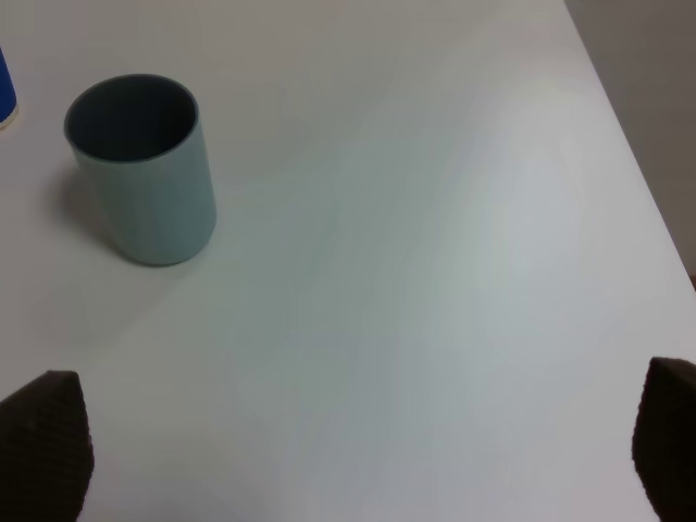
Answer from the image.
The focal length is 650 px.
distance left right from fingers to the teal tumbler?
Left: 9.8 centimeters.
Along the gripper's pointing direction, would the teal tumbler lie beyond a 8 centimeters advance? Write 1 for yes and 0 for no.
1
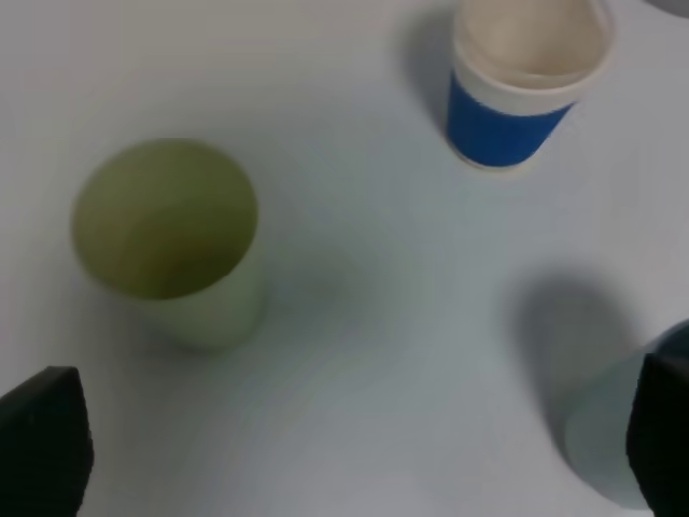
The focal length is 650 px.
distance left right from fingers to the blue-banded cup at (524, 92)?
Right: 8.0 centimeters.
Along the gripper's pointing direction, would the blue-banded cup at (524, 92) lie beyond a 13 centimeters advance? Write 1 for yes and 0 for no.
1
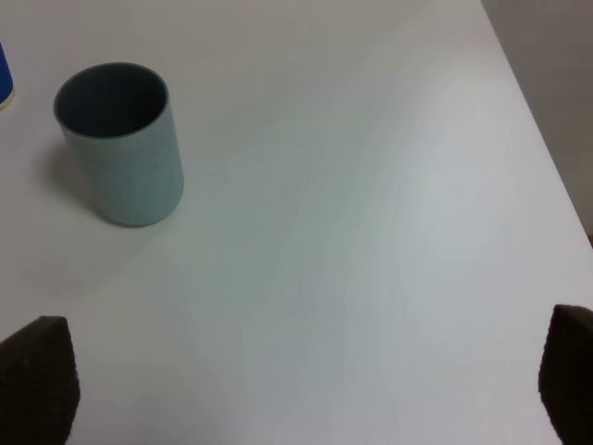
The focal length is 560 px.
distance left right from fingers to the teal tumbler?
Left: 10.1 centimeters.
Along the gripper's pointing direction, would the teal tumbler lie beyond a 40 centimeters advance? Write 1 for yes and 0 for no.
0
